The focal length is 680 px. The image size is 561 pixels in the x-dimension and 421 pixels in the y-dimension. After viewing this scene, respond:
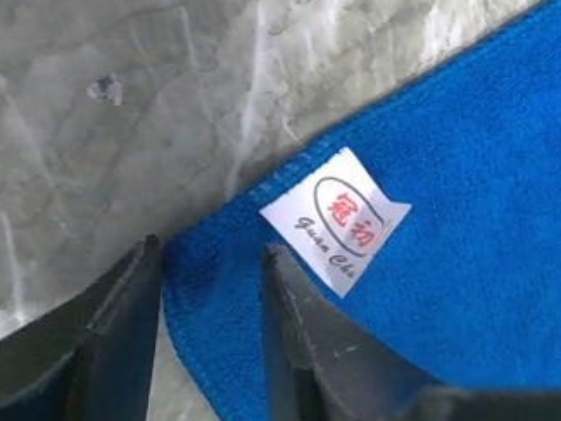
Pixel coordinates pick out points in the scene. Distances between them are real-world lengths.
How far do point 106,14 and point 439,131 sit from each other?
83mm

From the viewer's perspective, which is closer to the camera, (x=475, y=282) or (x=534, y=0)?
(x=534, y=0)

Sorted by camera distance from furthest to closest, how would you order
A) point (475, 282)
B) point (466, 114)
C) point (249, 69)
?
point (475, 282), point (466, 114), point (249, 69)

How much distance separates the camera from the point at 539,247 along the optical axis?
0.630 ft

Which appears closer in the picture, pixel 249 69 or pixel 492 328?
pixel 249 69

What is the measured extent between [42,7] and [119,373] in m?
0.069

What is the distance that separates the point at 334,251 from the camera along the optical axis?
0.169 meters

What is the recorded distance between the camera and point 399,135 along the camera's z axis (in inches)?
6.34

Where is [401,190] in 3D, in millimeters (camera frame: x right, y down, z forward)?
(29, -5, 168)

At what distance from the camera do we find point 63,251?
0.473ft

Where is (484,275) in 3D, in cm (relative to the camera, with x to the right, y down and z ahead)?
(5.5, 1.7, 19.0)

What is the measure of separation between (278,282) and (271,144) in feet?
0.138

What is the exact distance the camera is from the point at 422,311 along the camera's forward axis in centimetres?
18.7

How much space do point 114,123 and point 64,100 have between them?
11mm

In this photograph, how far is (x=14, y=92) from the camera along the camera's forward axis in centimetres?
12.6

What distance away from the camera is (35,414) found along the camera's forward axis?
0.060 m

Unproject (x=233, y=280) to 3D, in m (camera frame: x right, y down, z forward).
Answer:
(-0.011, 0.017, 0.162)

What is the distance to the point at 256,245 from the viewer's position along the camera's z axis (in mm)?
160

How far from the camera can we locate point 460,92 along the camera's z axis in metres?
0.162

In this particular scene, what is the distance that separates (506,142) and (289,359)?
0.108 meters

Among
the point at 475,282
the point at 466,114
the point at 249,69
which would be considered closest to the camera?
the point at 249,69

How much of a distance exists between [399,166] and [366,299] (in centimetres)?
3.7
